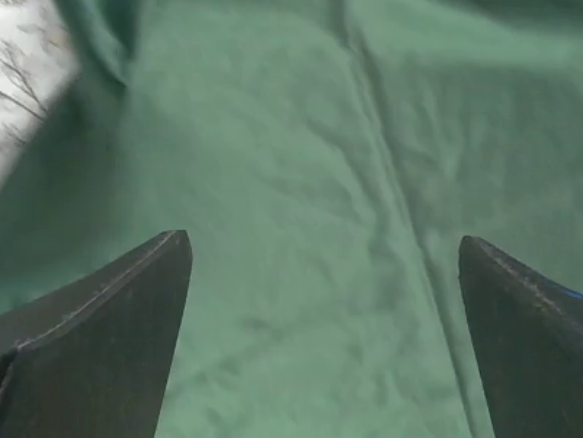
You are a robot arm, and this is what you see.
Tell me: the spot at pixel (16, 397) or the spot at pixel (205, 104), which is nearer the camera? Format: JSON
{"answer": "spot at pixel (16, 397)"}
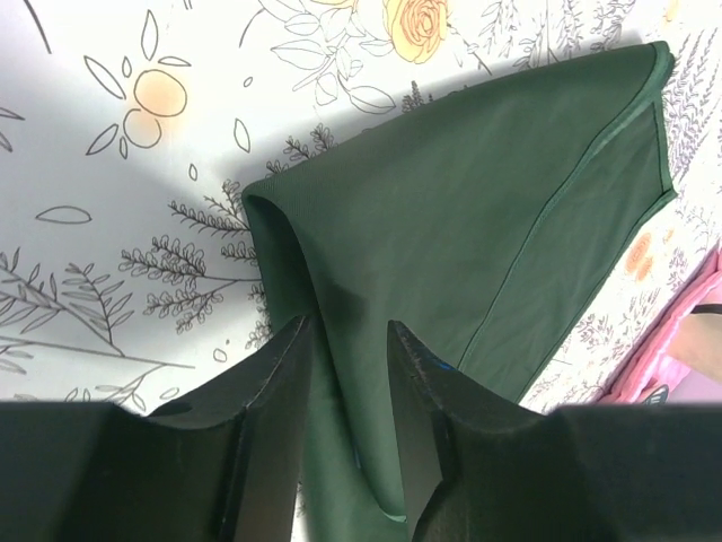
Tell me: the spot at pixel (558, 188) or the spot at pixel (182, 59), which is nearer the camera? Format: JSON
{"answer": "spot at pixel (182, 59)"}
